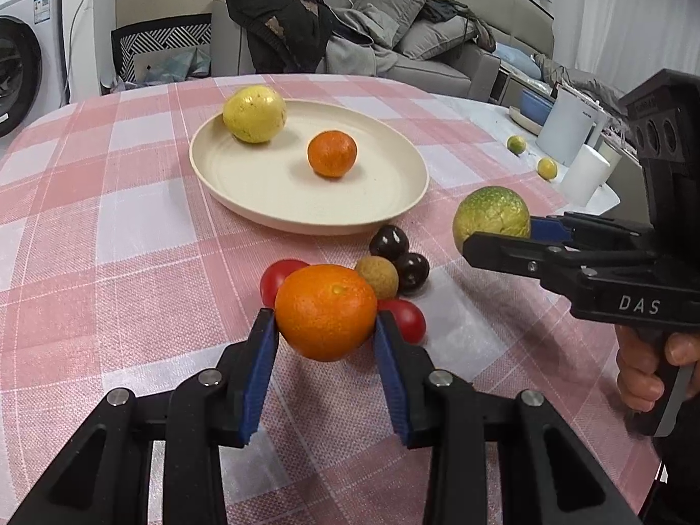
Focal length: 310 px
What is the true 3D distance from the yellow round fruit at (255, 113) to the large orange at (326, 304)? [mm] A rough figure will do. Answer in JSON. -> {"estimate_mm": 192}
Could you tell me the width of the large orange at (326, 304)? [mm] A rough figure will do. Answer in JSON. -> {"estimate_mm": 38}
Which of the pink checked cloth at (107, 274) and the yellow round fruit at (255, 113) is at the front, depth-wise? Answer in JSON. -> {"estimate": "pink checked cloth"}
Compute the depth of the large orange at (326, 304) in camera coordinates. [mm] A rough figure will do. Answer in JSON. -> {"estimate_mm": 108}
